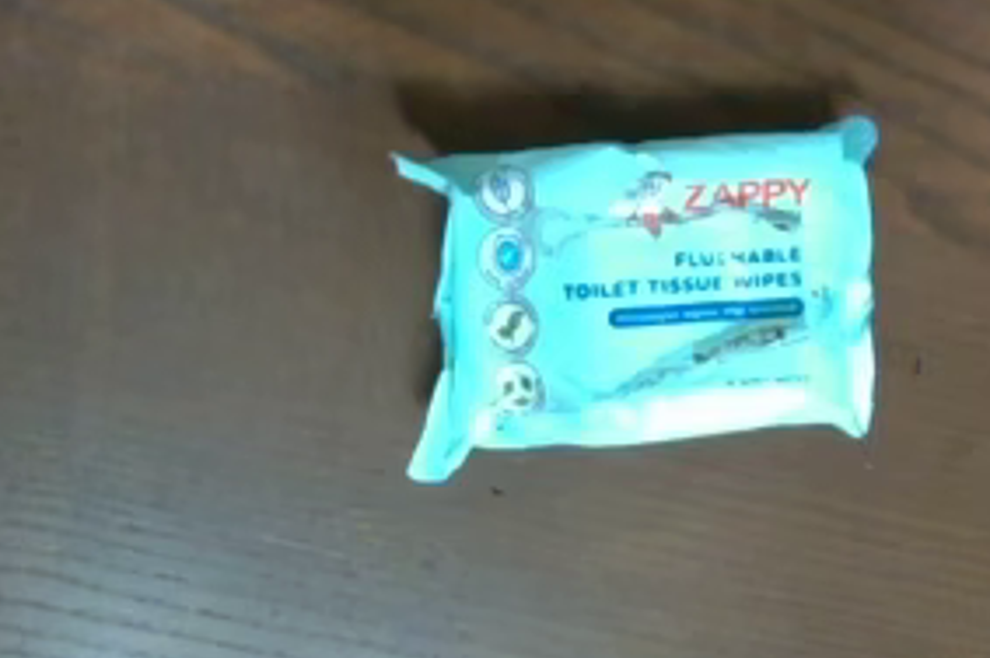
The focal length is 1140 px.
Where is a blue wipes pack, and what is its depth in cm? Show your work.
Location: (655, 302)
Edges: (439, 318), (868, 281)
Size in the image = √((868 - 439)² + (318 - 281)²) = 431 px
True size ≈ 10.8 cm
Depth = focal length × true size / size in the image = 1140 × 10.8 / 431 = 28.6 cm
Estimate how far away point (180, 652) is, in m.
0.296
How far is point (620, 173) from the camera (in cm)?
26.7
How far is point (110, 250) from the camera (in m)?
0.276
